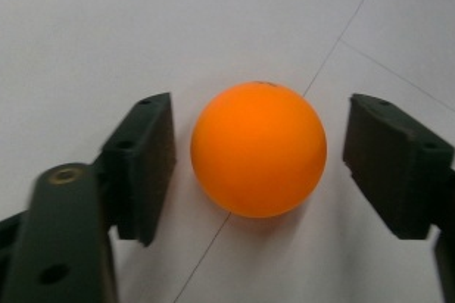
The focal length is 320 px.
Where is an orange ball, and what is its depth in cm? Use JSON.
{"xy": [258, 147], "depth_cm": 7.8}
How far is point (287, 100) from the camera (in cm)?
8.5
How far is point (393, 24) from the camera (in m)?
0.153
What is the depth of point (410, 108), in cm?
13.6
